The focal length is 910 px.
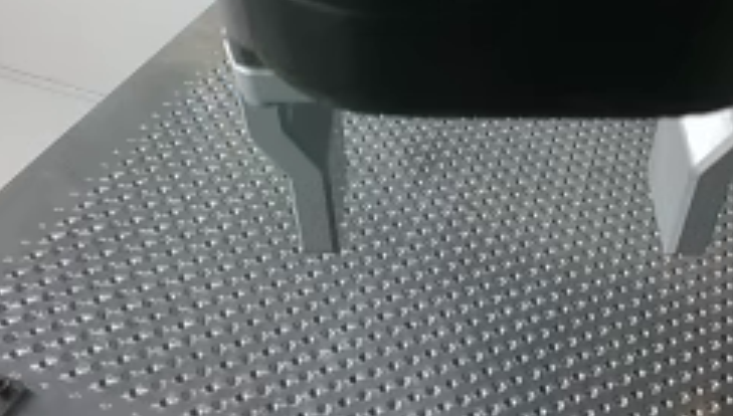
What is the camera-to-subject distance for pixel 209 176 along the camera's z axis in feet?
2.432

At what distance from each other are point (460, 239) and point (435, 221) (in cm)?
2.7

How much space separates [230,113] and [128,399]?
320 mm

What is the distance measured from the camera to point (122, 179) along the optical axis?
28.63 inches

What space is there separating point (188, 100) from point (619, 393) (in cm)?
44.7

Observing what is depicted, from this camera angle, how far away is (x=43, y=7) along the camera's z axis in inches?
74.41

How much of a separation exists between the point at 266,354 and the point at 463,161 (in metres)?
0.278

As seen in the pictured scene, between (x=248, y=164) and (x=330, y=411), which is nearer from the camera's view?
(x=330, y=411)

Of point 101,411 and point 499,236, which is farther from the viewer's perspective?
point 499,236

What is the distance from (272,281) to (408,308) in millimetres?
98

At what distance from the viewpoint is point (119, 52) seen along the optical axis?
1893 millimetres

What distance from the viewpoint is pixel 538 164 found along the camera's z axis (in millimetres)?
806

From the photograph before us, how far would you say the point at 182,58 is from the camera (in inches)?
34.38

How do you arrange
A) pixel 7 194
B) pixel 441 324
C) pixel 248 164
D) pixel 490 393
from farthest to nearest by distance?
pixel 248 164
pixel 7 194
pixel 441 324
pixel 490 393

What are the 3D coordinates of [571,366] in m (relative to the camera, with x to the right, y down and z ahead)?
(0.140, 0.109, 0.621)

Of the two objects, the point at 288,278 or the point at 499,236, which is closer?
the point at 288,278

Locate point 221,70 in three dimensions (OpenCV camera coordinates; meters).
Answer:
(-0.135, -0.129, 0.867)

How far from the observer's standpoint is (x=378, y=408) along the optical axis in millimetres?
579

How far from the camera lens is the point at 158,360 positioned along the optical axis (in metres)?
0.592

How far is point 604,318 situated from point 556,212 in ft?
0.398

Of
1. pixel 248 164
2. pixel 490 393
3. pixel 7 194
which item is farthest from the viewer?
pixel 248 164

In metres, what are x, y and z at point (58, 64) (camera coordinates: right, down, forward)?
(-0.641, -0.301, 1.970)

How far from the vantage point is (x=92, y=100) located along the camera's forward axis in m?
2.001
